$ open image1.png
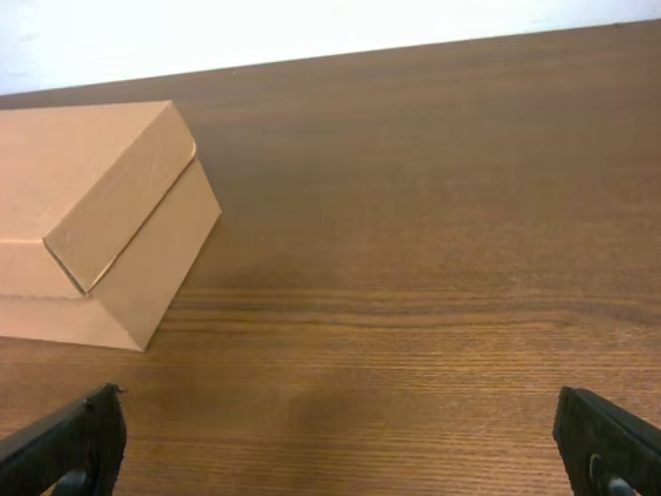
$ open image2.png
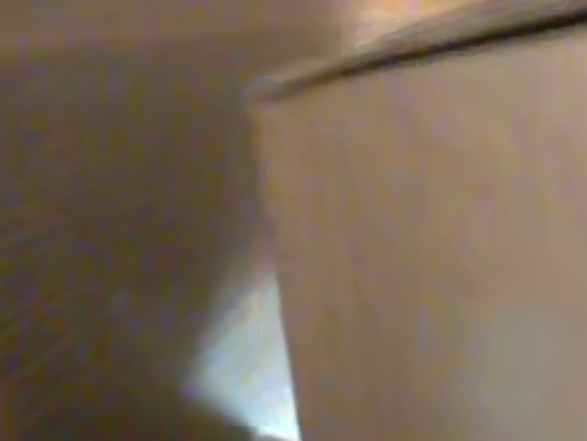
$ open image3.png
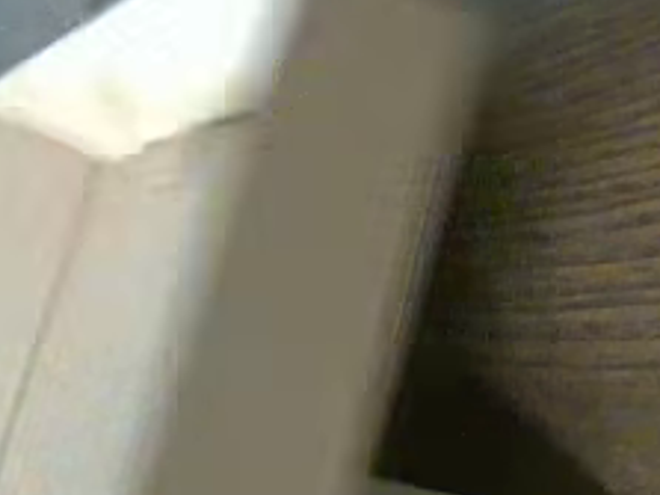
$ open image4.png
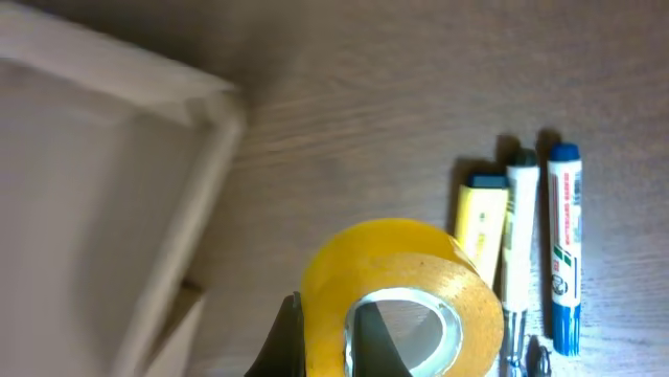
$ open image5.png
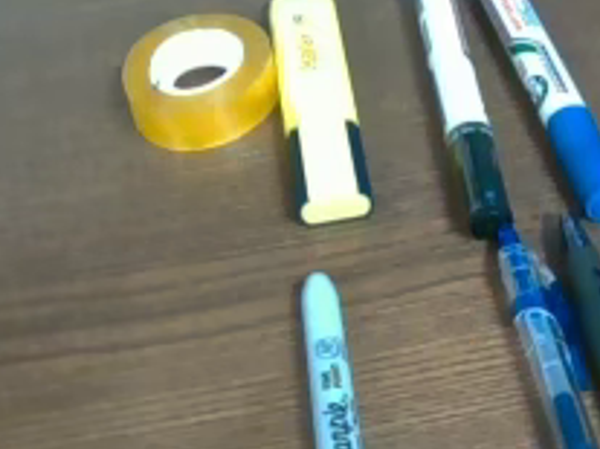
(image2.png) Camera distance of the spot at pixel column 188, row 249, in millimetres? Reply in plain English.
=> It's roughly 224 mm from the lens.
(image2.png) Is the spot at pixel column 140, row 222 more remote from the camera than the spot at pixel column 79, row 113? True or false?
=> true
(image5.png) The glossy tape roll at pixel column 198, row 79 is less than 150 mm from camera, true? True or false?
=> false
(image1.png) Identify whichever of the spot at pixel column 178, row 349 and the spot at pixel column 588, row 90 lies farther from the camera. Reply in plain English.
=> The spot at pixel column 588, row 90 is further.
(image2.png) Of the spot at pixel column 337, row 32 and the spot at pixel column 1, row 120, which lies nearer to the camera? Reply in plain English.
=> The closer one is the spot at pixel column 1, row 120.
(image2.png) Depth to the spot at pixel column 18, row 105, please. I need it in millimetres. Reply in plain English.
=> The spot at pixel column 18, row 105 sits about 146 mm away.
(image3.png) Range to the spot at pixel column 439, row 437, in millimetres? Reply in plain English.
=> 270 mm or so.
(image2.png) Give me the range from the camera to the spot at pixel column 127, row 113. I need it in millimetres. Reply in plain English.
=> I'd say 183 mm.
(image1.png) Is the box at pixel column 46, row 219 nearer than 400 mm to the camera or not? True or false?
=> true
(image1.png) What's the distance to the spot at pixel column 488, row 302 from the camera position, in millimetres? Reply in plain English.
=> 265 mm or so.
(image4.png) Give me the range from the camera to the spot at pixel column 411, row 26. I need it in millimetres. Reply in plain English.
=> Approximately 186 mm.
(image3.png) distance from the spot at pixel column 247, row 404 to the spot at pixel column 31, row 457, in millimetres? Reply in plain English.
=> Close to 181 mm.
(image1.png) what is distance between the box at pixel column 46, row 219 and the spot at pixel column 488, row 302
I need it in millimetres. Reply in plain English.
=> Around 243 mm, point to point.
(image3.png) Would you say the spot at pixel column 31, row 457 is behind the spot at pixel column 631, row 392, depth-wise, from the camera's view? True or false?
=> true
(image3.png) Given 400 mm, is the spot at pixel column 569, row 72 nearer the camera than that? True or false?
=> true
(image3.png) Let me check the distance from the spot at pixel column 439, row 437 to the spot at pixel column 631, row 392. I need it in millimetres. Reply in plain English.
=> About 79 mm apart.
